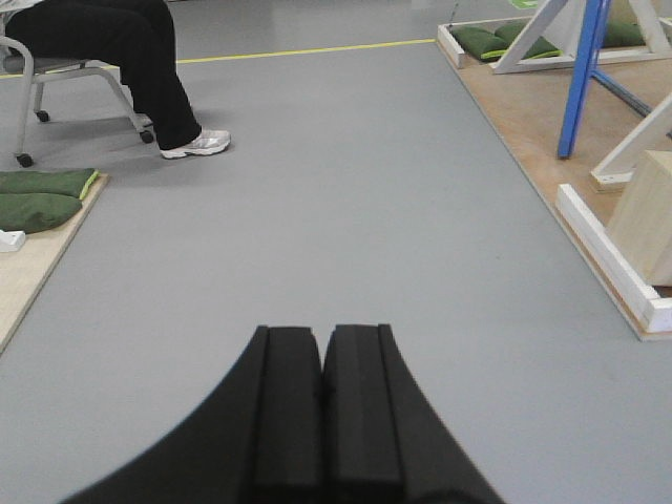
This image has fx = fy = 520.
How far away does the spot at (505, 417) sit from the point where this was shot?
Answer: 107.6 centimeters
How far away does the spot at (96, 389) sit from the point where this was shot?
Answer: 122.6 centimeters
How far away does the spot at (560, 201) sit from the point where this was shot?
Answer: 158.6 centimeters
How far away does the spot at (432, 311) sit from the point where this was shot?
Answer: 133.3 centimeters
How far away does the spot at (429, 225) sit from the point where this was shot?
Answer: 163.9 centimeters
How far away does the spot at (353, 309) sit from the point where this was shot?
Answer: 136.4 centimeters
